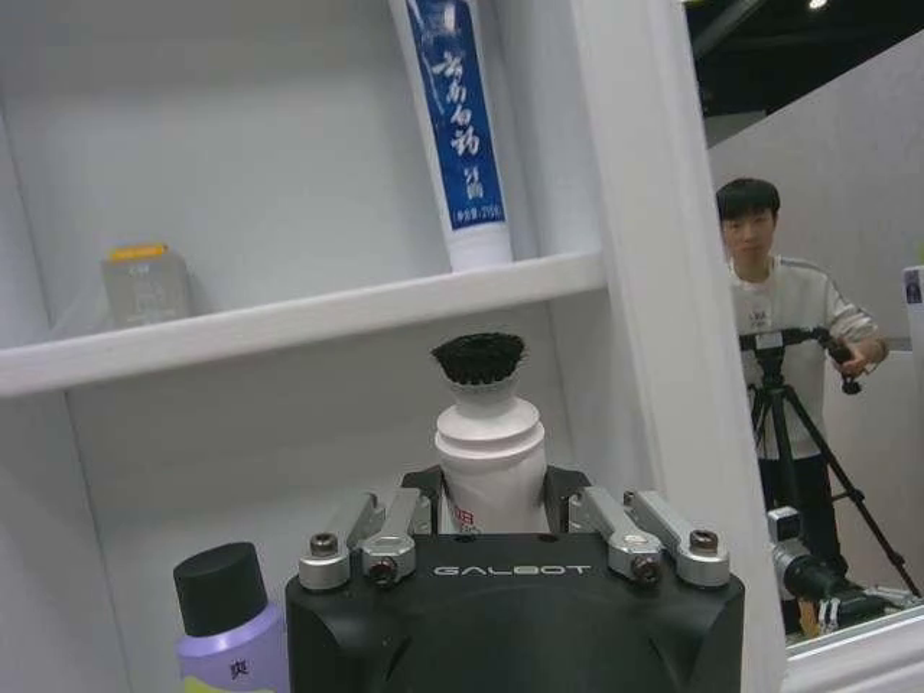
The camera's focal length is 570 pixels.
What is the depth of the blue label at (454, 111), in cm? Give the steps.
True size ≈ 2.6 cm
Endpoints: (431, 115), (484, 106)
Size in pixels = √((484 − 431)² + (115 − 106)²) = 54 px
Distance from the camera = focal length × true size ÷ size in pixels = 570 × 2.6 ÷ 54 = 27.4 cm
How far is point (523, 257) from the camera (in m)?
0.328
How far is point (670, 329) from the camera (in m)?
0.227
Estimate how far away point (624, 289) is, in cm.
22.6
